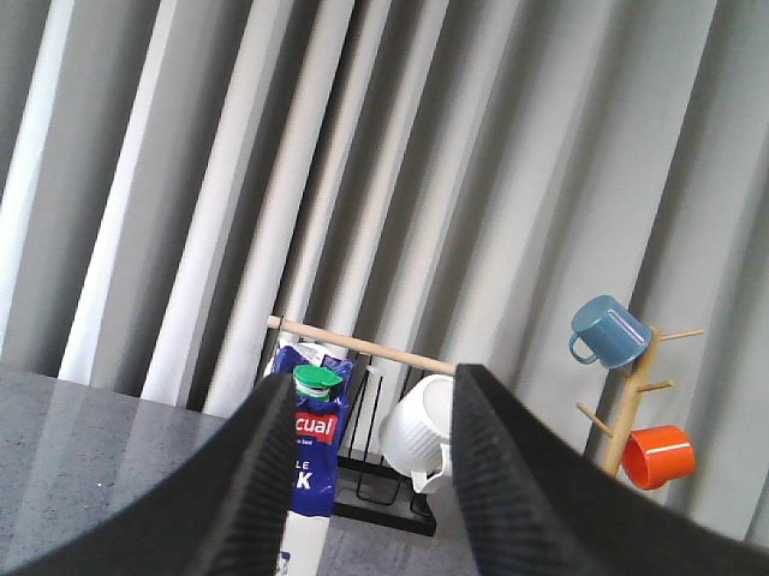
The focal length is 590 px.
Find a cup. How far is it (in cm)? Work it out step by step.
Position in the image: (618, 339)
Edge pixels: (576, 313), (632, 360)
Apparent size = sqrt((632 - 576)^2 + (360 - 313)^2) = 73 px
Physical size: about 9.3 cm
Depth = focal length * physical size / apparent size = 590 * 9.3 / 73 = 75.2 cm
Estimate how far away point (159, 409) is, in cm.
76.5
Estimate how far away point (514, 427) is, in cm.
9.0
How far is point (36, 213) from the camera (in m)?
0.74
